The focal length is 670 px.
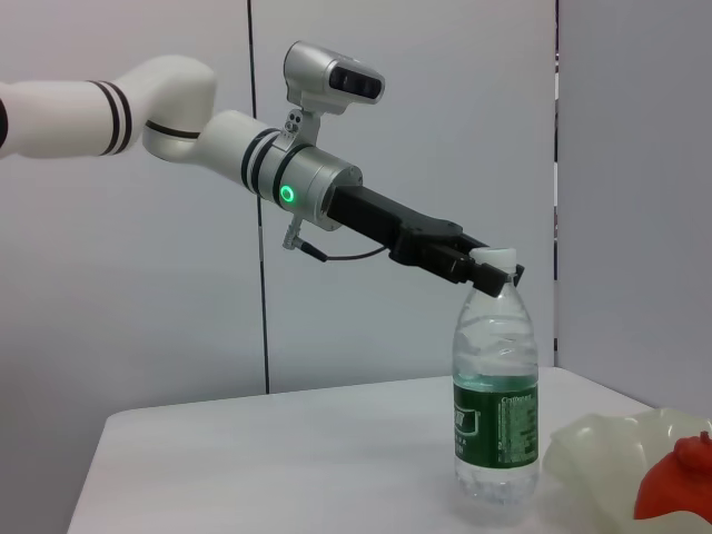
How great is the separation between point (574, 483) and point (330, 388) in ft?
1.399

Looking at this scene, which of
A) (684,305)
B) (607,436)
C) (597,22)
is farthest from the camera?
(597,22)

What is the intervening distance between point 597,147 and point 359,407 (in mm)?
427

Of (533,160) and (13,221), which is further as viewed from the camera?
(533,160)

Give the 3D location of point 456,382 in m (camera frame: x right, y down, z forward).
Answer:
(0.067, 0.082, 0.488)

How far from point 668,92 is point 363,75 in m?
0.376

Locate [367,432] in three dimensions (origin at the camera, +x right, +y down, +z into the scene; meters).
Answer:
(0.004, 0.170, 0.703)

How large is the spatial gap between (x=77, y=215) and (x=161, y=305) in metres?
0.145

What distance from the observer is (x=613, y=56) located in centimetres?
79.1

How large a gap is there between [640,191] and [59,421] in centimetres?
73.6

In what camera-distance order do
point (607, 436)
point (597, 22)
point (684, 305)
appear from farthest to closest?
1. point (597, 22)
2. point (684, 305)
3. point (607, 436)

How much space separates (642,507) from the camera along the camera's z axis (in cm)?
46.5

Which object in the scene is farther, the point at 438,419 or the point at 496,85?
the point at 496,85

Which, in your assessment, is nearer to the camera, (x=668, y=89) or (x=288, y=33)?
(x=668, y=89)

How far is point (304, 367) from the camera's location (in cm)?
89.1

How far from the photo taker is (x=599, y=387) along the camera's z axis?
840 millimetres

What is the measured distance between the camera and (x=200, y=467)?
0.622 m

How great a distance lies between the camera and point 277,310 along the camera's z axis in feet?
2.873

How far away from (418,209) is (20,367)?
528mm

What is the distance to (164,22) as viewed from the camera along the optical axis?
2.646 feet

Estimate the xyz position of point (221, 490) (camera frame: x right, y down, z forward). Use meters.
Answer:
(-0.120, 0.187, 0.574)

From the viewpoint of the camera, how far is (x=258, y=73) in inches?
32.88

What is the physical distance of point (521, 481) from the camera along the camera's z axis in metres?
0.475
